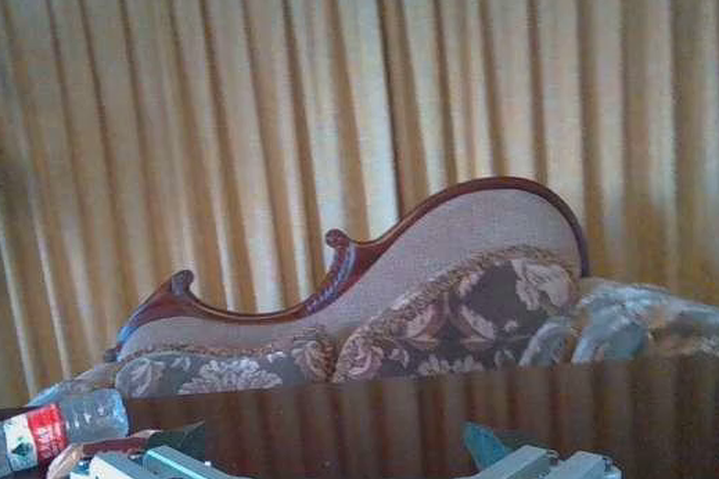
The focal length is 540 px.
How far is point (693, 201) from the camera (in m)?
2.218
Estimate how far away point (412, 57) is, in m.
2.244
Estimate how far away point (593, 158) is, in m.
2.235
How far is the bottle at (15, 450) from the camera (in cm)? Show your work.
Actual size: about 5.4 cm
Edge pixels: (6, 420), (22, 470)
Size in the image = sqrt((22 - 6)^2 + (470 - 420)^2) = 52 px
Depth = focal length * actual size / size in the image = 540 * 5.4 / 52 = 56.1 cm
